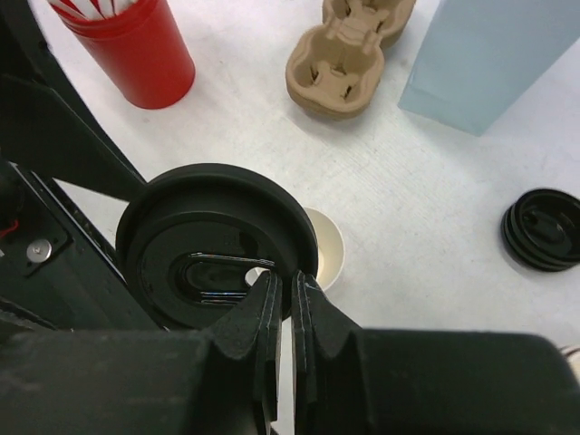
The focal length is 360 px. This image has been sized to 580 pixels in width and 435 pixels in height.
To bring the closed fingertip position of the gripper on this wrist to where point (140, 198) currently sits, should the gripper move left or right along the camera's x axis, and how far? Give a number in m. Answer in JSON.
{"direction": "left", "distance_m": 0.055}

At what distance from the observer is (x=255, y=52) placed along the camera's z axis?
495mm

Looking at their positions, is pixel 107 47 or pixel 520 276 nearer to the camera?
pixel 107 47

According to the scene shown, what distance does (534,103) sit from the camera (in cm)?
46.2

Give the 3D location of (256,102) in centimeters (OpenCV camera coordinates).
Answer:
(-4.3, -15.1, 47.5)

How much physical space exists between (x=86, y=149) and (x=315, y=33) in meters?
0.34

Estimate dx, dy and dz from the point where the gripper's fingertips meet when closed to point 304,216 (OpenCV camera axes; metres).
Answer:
(0.010, -0.019, 0.002)

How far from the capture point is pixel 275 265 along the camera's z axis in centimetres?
13.9

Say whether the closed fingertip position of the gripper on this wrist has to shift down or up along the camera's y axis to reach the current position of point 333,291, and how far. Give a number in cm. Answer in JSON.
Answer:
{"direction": "down", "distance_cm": 6.7}

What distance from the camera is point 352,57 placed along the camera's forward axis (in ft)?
1.43

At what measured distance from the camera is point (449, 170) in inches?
17.42

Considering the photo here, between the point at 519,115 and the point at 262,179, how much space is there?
18.04 inches

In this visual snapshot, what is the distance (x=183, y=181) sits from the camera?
13.7cm

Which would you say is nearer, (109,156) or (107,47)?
(109,156)

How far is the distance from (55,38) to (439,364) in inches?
25.74

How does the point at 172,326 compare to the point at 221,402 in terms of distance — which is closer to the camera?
the point at 221,402

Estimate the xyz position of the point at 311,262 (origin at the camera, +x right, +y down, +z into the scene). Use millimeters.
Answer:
(10, 20, 154)

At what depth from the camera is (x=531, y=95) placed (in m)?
0.47

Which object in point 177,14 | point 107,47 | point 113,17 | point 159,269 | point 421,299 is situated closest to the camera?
point 159,269

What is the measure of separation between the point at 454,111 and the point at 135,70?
14.84 inches

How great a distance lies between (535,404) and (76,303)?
480mm

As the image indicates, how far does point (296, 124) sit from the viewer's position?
0.47 meters

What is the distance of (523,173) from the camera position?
0.44 metres

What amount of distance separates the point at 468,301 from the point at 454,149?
0.19 m

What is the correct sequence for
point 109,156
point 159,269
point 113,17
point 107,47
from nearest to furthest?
point 159,269 < point 109,156 < point 113,17 < point 107,47

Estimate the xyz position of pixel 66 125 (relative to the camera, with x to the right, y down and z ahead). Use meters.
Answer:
(-0.104, -0.043, 0.166)

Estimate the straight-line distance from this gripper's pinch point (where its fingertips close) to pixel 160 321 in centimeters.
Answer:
6.1
